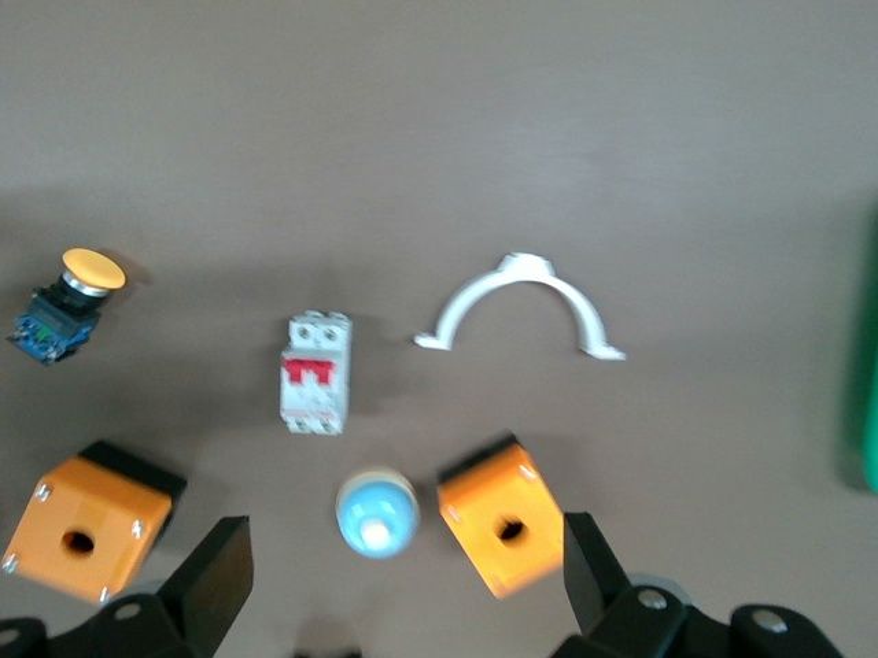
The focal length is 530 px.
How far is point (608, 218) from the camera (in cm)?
39.7
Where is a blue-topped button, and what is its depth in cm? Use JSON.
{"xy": [379, 516], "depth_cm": 39.1}
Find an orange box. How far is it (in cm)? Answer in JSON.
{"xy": [501, 531], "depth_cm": 37.8}
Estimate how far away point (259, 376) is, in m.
0.406
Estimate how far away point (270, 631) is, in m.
0.452
